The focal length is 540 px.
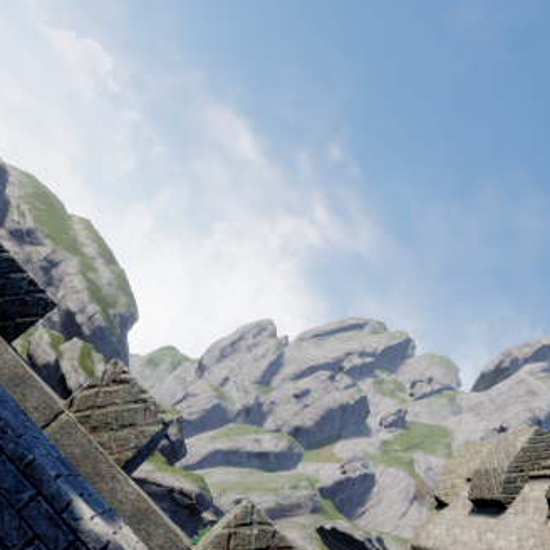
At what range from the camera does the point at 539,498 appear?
9785 mm

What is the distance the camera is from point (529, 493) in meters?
10.2

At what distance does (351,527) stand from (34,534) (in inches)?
2855

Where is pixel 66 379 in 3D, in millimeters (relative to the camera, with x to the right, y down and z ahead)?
(-22526, 11559, 57397)

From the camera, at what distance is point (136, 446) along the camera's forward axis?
7.99 metres

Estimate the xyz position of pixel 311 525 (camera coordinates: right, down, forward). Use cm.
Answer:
(504, 3545, 7341)

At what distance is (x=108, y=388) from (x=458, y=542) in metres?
8.00

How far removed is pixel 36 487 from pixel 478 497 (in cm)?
1013

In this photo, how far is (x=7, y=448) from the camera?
388 centimetres

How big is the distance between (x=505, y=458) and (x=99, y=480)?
8191 mm

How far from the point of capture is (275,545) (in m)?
7.70

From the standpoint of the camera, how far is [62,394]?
191ft

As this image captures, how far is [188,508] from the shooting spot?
60.4 meters

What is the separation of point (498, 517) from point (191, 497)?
5562cm

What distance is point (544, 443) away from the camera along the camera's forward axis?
434 inches

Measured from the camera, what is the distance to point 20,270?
8565 mm

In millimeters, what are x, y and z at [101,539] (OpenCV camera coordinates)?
(-1236, 1895, 3726)
